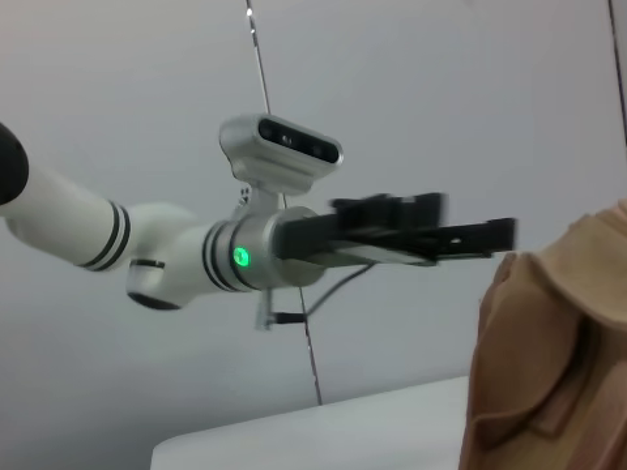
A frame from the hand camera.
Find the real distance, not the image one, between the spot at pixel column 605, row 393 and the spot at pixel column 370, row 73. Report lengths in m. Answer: 0.647 meters
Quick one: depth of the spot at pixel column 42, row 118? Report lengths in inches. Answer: 32.6 inches
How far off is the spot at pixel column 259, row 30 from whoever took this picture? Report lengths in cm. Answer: 85.3 centimeters
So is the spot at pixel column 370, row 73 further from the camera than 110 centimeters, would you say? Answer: no
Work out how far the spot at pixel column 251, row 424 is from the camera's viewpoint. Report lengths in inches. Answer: 33.3 inches
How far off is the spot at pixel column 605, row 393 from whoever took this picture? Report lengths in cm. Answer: 27.0 centimeters
